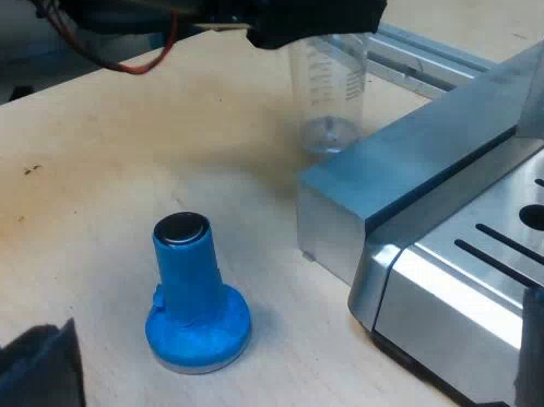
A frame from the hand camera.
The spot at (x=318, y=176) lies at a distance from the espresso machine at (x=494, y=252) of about 9.9 centimeters.
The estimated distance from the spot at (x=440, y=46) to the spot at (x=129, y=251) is 27.9 centimeters.
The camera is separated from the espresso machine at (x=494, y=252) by 28.3 centimeters.
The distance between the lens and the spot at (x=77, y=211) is 41.4 centimeters.
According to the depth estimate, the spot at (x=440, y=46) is 50.0 centimeters from the camera.
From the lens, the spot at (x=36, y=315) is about 34.7 centimeters away.
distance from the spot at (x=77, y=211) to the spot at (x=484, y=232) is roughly 24.4 centimeters
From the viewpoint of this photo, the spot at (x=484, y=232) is 29.9 centimeters away.
